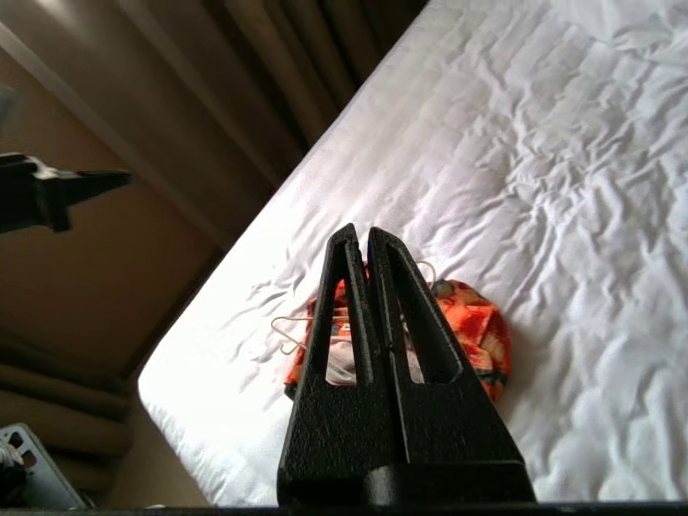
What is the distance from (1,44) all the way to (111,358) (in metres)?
1.052

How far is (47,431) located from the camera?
1.367m

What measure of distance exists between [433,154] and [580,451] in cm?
56.8

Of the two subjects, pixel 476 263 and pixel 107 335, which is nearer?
pixel 476 263

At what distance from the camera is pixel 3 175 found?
40.8cm

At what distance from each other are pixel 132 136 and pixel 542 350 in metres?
1.404

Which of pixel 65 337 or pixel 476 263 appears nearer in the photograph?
pixel 476 263

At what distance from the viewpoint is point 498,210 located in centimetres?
79.5

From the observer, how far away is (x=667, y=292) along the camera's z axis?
2.039 ft

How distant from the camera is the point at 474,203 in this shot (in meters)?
0.820

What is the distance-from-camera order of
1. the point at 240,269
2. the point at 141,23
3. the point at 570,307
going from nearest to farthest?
1. the point at 570,307
2. the point at 240,269
3. the point at 141,23

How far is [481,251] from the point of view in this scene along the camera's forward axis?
0.766m

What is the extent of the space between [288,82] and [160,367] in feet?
3.740

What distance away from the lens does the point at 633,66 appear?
2.725ft

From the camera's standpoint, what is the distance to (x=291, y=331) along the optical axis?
2.740 ft

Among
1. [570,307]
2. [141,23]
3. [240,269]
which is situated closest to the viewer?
[570,307]

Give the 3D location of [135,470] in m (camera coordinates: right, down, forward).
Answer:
(-0.722, 0.733, 1.554)

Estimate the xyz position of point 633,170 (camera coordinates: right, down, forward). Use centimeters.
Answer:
(45.3, -13.8, 73.1)

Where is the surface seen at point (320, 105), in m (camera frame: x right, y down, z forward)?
(-0.092, -0.582, 1.759)

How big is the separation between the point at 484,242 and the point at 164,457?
52.58 inches

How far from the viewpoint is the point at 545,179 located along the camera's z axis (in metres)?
0.791

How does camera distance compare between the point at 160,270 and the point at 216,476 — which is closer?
the point at 216,476

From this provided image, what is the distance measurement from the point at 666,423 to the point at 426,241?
0.423 metres
